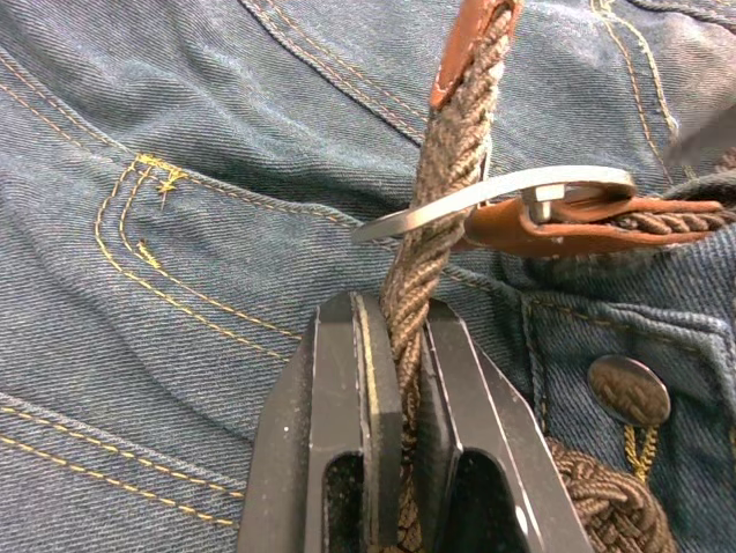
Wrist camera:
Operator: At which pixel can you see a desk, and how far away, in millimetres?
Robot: I can't tell, because I don't see any desk.
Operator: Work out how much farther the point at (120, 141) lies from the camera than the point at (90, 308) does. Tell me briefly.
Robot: 26 mm farther.
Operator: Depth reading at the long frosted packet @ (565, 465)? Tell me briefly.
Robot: No long frosted packet in view, so I can't say.
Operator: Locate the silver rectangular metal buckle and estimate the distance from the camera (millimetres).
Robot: (493, 192), 68 mm
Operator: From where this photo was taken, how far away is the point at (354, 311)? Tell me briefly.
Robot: Close to 76 mm.
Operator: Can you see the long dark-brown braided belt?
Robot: Yes
